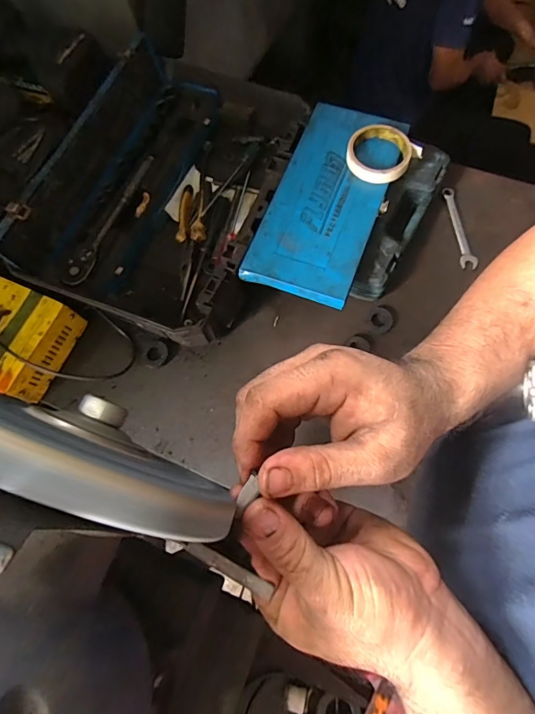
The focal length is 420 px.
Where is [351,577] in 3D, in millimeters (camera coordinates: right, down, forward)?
(41, 105, 209)

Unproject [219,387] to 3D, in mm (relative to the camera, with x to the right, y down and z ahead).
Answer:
(-67, 42, 600)

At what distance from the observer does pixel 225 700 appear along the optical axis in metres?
0.272

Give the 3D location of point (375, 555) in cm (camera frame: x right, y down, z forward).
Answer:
(5.6, 10.1, 22.2)

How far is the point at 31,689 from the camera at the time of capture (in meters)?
0.129

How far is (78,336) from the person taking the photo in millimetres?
639

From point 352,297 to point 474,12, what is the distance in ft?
3.939

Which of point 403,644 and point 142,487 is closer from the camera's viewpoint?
point 142,487

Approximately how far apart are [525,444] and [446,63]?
1.435 meters

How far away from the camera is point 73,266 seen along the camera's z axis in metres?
0.611

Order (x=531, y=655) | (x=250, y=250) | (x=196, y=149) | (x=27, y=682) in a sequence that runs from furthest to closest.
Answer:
(x=196, y=149) → (x=250, y=250) → (x=531, y=655) → (x=27, y=682)

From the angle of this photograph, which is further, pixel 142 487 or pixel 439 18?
pixel 439 18

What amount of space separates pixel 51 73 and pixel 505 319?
751mm

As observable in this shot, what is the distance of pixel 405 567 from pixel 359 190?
19.96 inches

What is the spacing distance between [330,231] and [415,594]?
456 millimetres

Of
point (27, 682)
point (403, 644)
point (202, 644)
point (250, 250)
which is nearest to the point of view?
point (27, 682)

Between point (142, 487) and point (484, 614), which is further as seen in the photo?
point (484, 614)

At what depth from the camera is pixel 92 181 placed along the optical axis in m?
0.642

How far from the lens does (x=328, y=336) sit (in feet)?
2.028

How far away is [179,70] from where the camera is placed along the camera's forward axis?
699 millimetres

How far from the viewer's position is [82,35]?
24.41 inches

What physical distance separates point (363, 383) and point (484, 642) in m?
0.159

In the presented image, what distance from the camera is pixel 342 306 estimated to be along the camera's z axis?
0.543 metres
